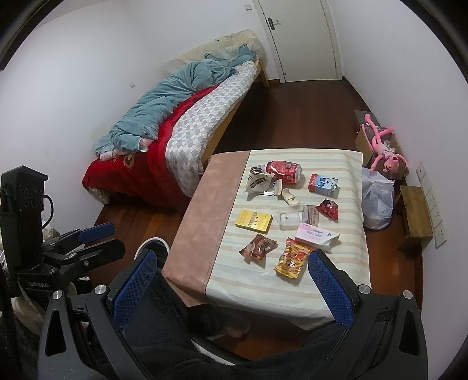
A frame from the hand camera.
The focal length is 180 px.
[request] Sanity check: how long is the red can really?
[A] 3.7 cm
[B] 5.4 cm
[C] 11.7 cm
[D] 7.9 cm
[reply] [C] 11.7 cm
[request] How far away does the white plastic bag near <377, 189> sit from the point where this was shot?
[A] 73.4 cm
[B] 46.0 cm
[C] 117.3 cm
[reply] [A] 73.4 cm
